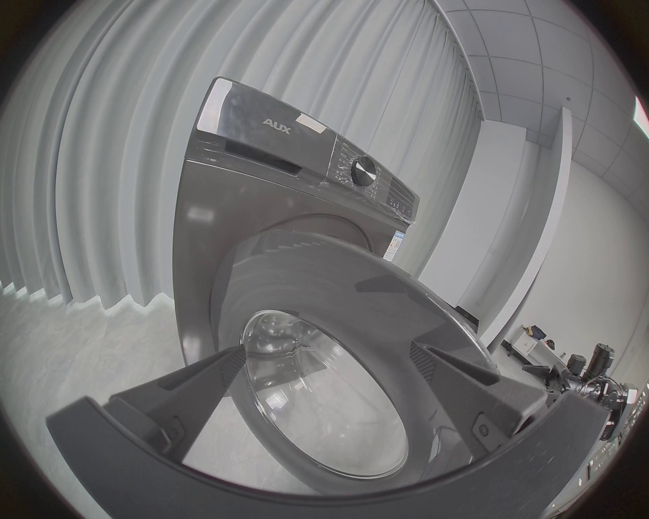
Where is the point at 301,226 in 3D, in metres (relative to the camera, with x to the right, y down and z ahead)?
(-0.042, -0.064, 0.334)

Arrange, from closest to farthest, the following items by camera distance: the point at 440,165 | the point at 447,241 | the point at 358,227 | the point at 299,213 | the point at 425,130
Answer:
the point at 299,213 → the point at 358,227 → the point at 425,130 → the point at 440,165 → the point at 447,241

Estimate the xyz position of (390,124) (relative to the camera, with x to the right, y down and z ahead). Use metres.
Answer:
(0.430, -0.862, 0.910)

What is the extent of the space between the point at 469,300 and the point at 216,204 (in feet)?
10.126

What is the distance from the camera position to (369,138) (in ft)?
2.896

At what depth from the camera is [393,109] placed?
2.814 ft

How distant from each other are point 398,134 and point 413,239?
1118 millimetres

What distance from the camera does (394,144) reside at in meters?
1.005

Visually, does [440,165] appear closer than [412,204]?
No

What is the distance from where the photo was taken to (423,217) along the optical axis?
66.06 inches

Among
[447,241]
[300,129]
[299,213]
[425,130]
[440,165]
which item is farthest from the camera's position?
[447,241]

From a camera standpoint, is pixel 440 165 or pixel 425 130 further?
pixel 440 165

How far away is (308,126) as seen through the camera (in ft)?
0.790

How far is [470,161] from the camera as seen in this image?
1818 millimetres

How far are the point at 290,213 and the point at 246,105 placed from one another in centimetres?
18.5

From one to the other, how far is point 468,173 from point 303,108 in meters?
2.527

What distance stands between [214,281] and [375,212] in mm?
379

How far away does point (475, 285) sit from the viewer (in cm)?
204.7

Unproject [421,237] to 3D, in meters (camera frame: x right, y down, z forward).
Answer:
(1.149, -0.253, 1.887)

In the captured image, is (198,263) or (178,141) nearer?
(198,263)

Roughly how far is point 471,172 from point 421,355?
9.708ft

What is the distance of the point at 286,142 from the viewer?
0.756 feet

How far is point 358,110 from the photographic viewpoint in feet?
2.641
